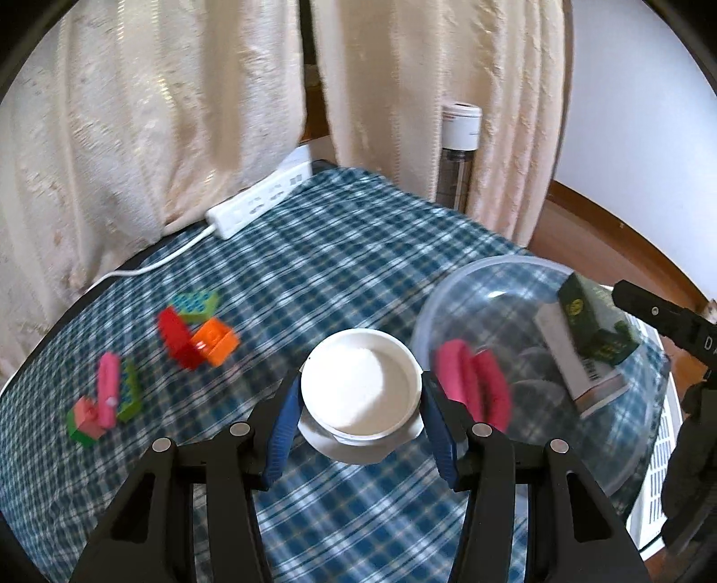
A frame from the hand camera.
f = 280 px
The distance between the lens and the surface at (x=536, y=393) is 17.9 cm.
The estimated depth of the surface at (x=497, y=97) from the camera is 53.0 cm.
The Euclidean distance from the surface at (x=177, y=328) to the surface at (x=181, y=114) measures 32.1 cm.
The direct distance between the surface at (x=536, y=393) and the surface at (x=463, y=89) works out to 79.5 cm.
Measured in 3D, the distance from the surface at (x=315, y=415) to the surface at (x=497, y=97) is 84.6 cm.
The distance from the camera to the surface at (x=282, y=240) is 33.3 cm.
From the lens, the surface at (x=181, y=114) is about 26.9 cm away.
